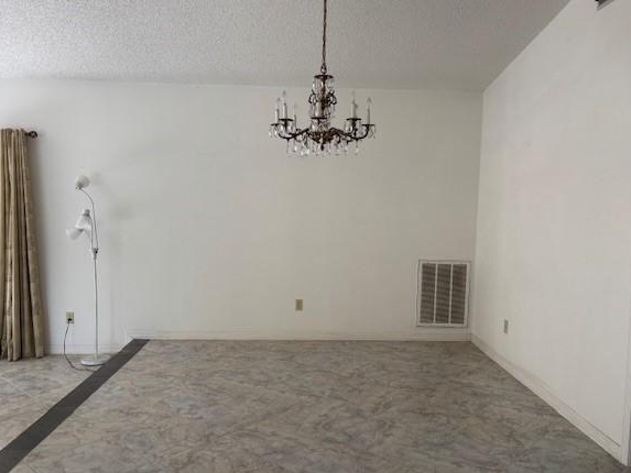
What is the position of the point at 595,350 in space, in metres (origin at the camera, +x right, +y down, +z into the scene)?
(1.75, 0.71, 2.77)

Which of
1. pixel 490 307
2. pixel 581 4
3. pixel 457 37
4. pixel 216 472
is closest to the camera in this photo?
pixel 216 472

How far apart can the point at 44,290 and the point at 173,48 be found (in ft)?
9.25

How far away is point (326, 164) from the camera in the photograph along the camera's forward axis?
15.2ft

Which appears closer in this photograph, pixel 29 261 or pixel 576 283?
pixel 576 283

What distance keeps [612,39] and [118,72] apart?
4004mm

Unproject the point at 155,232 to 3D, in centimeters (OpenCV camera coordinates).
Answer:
(-167, -4, 460)

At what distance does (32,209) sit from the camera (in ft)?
14.4

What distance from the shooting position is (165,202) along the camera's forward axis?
4.58 m

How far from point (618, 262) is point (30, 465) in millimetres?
3525

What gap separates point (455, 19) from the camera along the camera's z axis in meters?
3.21

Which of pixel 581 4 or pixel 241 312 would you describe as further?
pixel 241 312

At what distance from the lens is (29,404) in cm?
341

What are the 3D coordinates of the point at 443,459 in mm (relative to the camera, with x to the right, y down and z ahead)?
(739, 1291, 2550)

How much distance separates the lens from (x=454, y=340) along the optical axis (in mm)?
4768

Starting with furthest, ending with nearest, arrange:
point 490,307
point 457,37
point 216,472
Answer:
point 490,307
point 457,37
point 216,472

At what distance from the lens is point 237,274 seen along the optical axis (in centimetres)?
466

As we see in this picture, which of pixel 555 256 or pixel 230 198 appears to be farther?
pixel 230 198

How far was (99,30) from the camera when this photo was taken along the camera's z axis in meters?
3.38

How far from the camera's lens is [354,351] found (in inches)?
173

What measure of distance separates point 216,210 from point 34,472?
9.10ft

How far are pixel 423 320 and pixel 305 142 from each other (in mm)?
2880

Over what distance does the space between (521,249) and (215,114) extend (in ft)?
10.5
